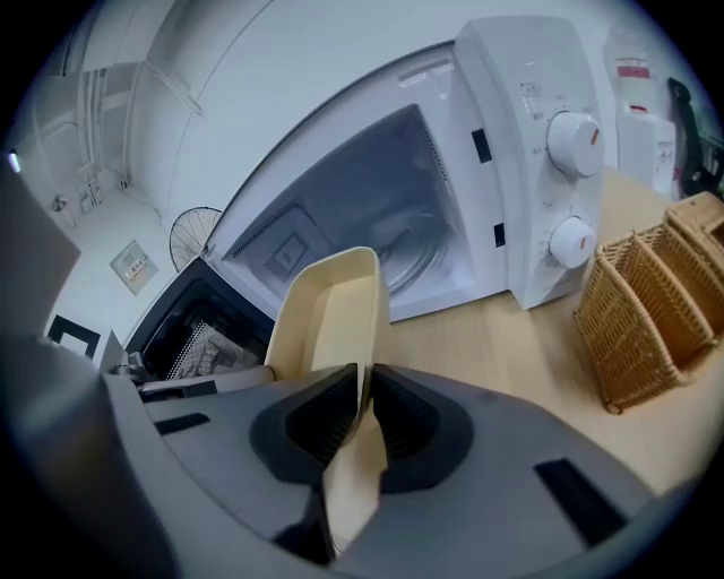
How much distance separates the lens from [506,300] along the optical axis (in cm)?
18.0

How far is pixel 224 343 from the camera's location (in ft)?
0.69

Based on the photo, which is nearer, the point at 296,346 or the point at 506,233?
the point at 506,233

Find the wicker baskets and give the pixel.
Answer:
[649,300]

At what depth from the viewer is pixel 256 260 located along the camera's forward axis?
26.5 cm

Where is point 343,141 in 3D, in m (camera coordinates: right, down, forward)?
(-0.014, -0.100, 0.097)

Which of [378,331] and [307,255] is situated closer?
[378,331]

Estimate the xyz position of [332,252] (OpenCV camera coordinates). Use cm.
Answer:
(-8.4, -9.1, 45.4)

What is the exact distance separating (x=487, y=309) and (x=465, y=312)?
2.8cm

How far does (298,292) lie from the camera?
0.620ft

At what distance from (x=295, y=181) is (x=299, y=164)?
0.01m

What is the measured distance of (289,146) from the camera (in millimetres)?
100

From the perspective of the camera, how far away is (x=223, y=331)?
207 millimetres

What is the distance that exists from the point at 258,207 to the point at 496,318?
291mm

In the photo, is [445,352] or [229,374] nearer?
[229,374]

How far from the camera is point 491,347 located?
0.16 m

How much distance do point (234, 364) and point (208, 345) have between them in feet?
0.17

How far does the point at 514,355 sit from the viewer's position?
14.3 cm
